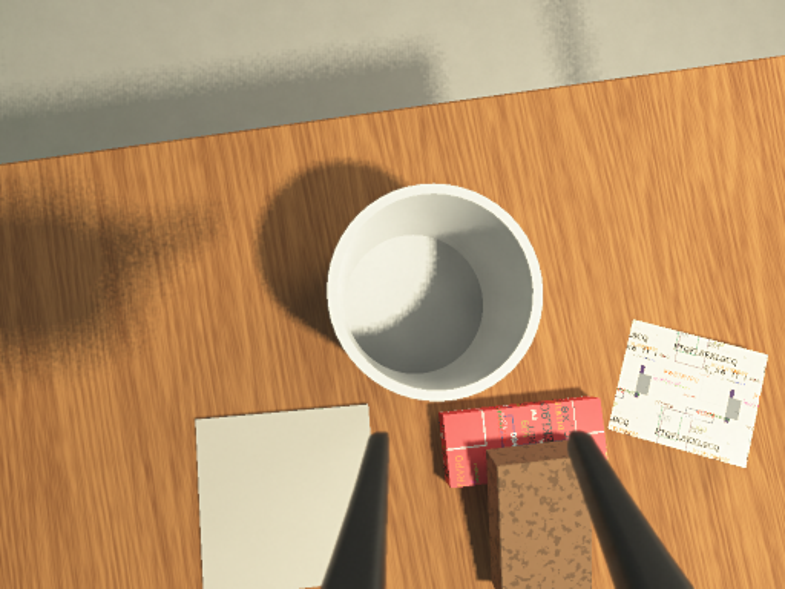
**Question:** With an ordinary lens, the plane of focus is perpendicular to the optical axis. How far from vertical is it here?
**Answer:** about 82°

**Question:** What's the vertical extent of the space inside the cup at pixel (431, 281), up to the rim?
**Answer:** about 0.073 m

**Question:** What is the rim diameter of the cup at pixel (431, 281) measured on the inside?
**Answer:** about 0.088 m

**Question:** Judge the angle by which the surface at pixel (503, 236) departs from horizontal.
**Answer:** about 86°

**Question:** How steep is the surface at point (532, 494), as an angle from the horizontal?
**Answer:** about 15°

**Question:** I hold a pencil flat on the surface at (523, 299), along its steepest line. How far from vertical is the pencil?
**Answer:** about 3°

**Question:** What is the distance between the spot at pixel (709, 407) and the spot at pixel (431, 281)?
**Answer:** about 0.179 m

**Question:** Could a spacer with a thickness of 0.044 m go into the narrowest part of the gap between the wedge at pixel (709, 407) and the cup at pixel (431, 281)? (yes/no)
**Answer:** yes

